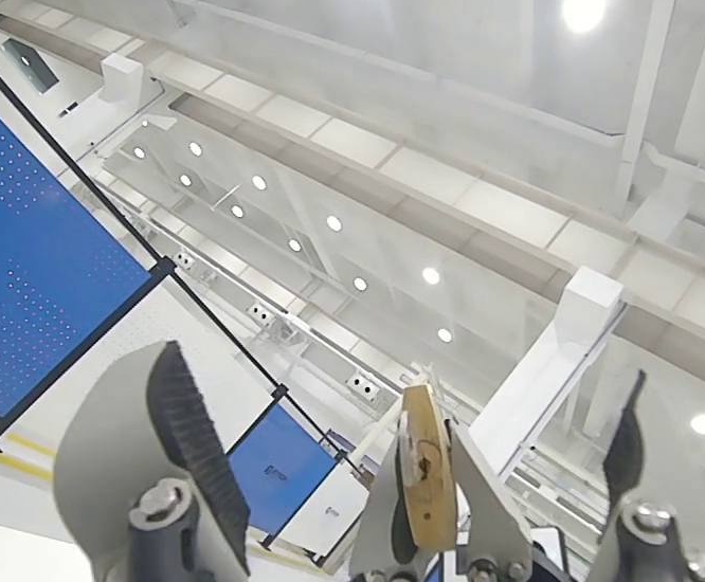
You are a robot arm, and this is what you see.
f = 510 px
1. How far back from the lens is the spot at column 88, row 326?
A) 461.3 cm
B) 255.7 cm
B
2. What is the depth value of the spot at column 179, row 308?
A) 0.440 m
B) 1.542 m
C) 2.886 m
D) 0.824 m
C
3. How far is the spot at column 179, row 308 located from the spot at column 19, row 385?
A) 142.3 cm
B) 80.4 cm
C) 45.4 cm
B
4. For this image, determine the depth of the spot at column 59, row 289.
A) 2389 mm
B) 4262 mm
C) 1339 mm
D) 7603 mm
A
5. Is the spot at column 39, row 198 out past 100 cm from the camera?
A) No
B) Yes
B
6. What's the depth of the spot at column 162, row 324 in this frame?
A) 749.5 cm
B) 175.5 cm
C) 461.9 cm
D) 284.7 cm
D
